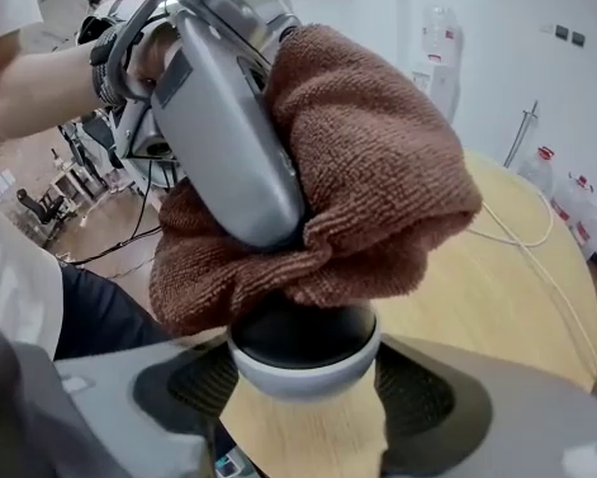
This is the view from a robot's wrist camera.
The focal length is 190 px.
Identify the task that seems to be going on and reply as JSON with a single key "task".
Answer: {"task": "handling a cloth with grippers"}
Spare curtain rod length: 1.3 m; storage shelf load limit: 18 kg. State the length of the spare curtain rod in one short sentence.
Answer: The spare curtain rod is 1.3 m long.
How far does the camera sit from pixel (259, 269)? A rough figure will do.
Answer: 3 inches.
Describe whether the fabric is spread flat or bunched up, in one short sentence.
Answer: The fabric is bunched up.
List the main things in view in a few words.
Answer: Brown towel, grey grippers, wooden table, arm, plastic bottles, cables
